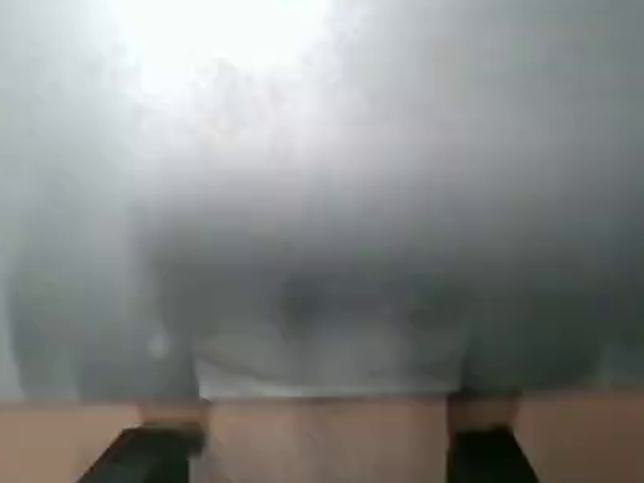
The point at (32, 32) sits 15 cm from the camera.
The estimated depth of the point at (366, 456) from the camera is 16 cm.
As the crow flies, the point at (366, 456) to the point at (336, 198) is 7 cm.
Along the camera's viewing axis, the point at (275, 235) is 15 cm out.
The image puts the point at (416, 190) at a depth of 15 cm.
